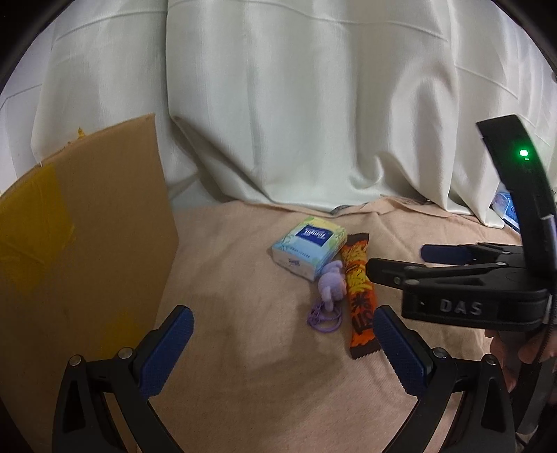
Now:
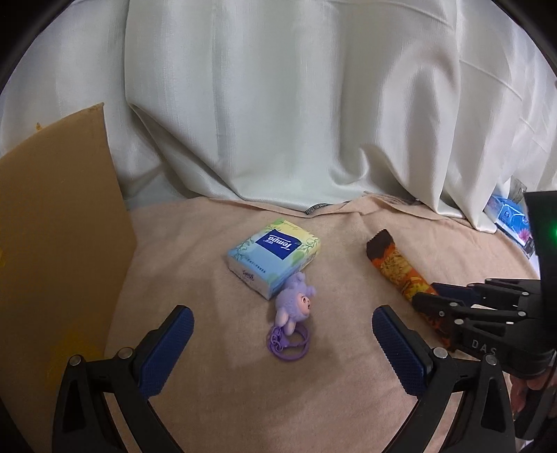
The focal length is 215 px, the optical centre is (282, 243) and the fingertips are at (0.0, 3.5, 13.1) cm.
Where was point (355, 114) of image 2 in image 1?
[369, 126]
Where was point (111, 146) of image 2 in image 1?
[160, 153]
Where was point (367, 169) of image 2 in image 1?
[382, 174]
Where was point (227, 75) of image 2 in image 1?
[260, 93]
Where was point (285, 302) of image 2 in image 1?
[329, 282]
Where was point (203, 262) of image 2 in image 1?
[247, 255]
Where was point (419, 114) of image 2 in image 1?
[424, 122]
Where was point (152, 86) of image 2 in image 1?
[195, 101]
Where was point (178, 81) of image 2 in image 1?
[218, 97]
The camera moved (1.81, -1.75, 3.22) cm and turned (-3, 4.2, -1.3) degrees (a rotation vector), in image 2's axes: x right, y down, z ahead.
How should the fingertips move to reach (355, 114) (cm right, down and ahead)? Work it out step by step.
In image 1: (369, 126)
Lens distortion: too large to triangulate
Estimated depth ≈ 22.8 cm
Right of the camera ≈ 9.5 cm
Down from the camera ≈ -16.4 cm
Offset = (right, down, depth) − fingertips = (9.5, -16.4, 22.8) − (0.0, 3.5, 13.1) = (9.5, -19.9, 9.7) cm
Between the fingers? no
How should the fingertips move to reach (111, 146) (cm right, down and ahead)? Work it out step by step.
In image 1: (160, 153)
Lens distortion: too large to triangulate
Estimated depth ≈ 17.1 cm
Right of the camera ≈ -19.8 cm
Down from the camera ≈ -11.2 cm
Offset = (right, down, depth) − fingertips = (-19.8, -11.2, 17.1) − (0.0, 3.5, 13.1) = (-19.8, -14.7, 4.0) cm
Between the fingers? no
